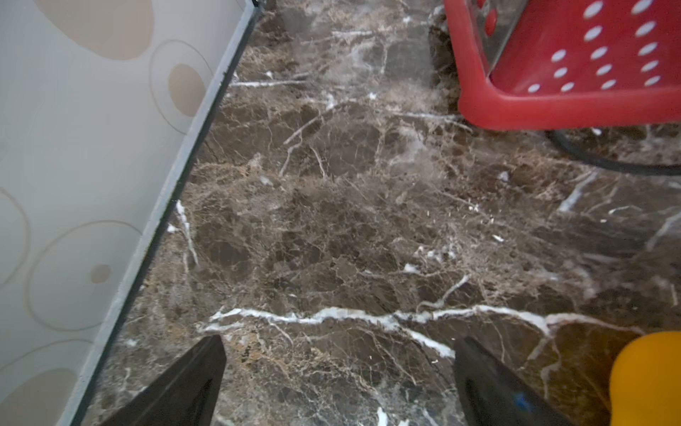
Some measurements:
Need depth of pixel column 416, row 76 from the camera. Roughly 9.4 inches.
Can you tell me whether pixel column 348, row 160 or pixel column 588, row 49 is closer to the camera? Should be pixel column 588, row 49.
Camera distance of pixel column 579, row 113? Approximately 6.8 inches.
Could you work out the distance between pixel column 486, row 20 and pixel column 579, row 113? About 3.7 inches.
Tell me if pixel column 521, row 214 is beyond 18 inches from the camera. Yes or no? No.
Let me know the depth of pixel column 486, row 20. It's about 6.8 inches away.
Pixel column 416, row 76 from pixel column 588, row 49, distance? Roughly 5.1 inches in a straight line.
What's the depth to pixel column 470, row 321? Estimated at 6.5 inches.
